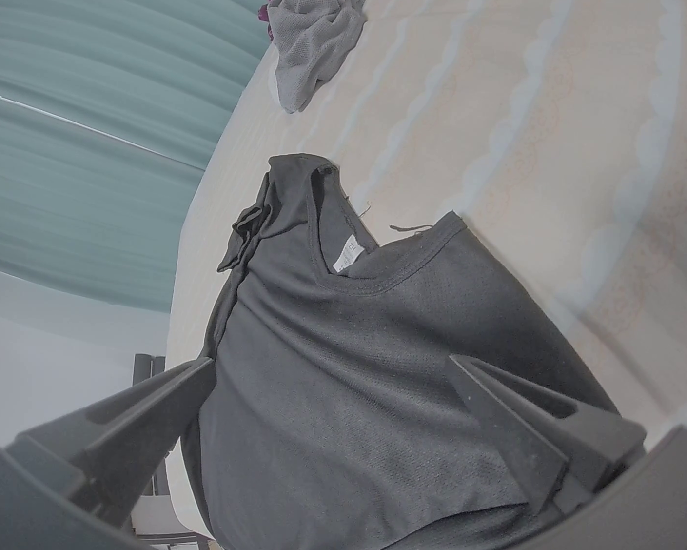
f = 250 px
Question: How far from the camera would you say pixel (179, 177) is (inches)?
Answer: 54.1 inches or so.

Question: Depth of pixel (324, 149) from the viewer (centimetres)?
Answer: Roughly 25.1 centimetres.

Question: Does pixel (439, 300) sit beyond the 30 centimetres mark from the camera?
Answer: No.

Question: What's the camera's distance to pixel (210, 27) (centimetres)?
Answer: Maybe 81.6 centimetres.

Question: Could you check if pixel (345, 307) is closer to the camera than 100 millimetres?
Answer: No.

